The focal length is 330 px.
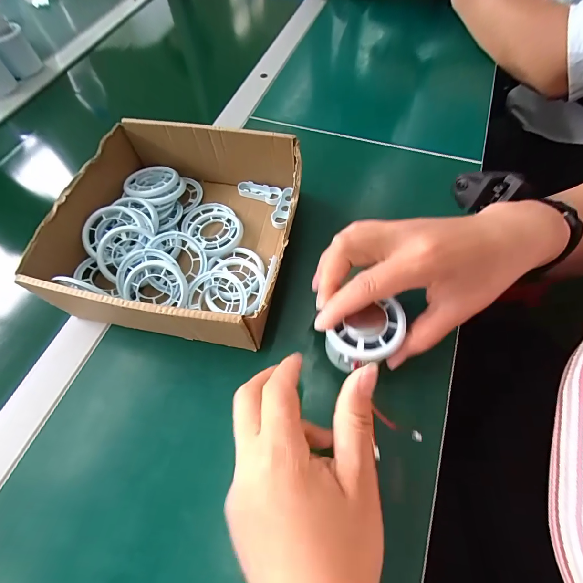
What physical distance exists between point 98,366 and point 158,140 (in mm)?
229

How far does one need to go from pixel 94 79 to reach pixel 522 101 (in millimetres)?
960

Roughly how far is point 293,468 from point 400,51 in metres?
0.710

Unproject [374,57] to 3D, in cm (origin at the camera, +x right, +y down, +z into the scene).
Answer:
(14.7, -41.6, 58.1)

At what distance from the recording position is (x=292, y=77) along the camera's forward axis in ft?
1.696

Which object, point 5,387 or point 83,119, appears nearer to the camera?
point 5,387

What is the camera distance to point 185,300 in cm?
29.5

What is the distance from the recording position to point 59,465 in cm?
24.9

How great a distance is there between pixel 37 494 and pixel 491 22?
70.1cm

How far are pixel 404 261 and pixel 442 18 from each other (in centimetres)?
62.7

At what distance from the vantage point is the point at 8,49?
48.1 cm

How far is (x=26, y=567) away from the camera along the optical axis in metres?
0.217

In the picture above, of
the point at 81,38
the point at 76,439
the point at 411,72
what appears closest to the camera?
the point at 76,439

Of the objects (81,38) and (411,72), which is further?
(81,38)

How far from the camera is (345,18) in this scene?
59.5 cm

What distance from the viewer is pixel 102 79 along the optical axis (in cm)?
81.0

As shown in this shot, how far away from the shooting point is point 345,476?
167mm

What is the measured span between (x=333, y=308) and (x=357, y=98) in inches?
24.16

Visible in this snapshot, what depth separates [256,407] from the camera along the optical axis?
0.634 ft

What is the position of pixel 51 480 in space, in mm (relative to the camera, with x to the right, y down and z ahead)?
(-179, 141, 244)

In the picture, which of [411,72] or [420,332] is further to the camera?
[411,72]

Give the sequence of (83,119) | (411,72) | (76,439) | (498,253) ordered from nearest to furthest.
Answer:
1. (498,253)
2. (76,439)
3. (411,72)
4. (83,119)

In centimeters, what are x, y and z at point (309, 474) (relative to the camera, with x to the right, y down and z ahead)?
(0.9, 8.8, 15.8)
